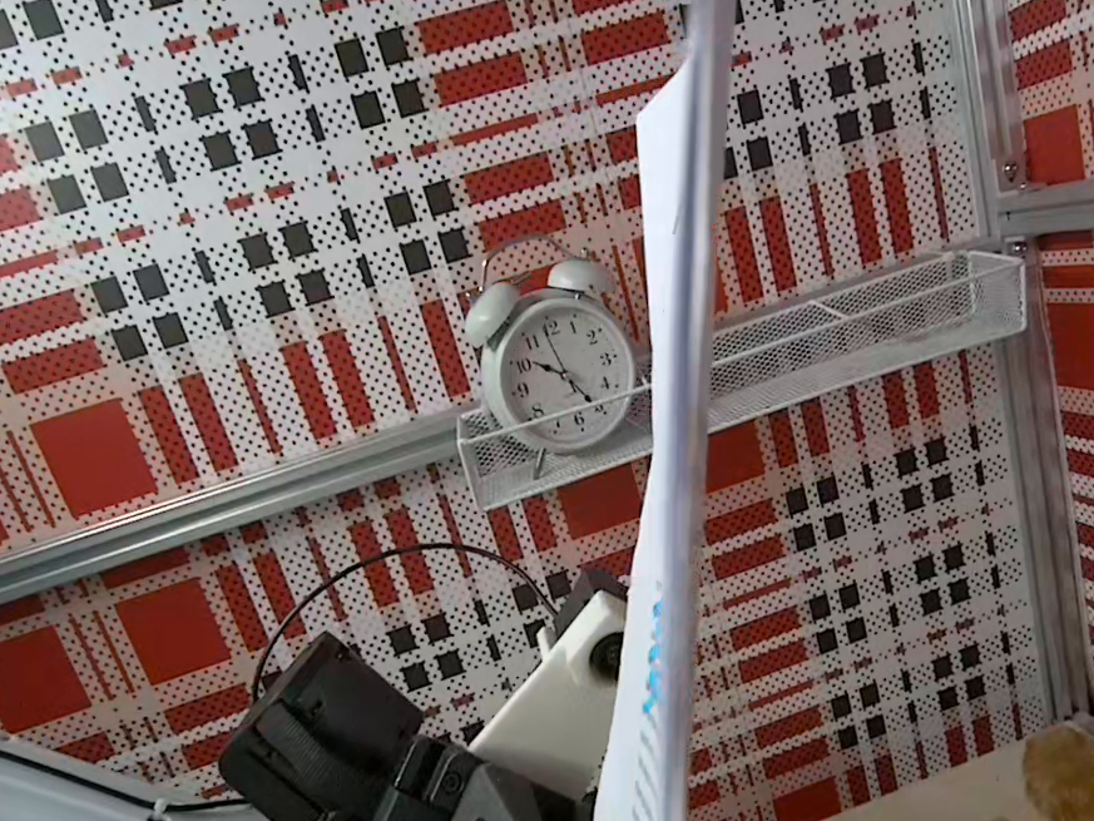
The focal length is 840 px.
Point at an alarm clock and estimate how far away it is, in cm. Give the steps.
Pixel: (559, 360)
Endpoints: (480, 381), (627, 338)
Apparent span = sqrt((627 - 480)^2 + (381 - 338)^2) = 153 px
Physical span: about 11.1 cm
Depth = focal length * physical span / apparent span = 840 * 11.1 / 153 = 60.9 cm
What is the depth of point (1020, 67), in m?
0.679
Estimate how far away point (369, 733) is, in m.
0.364
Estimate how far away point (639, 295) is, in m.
0.703
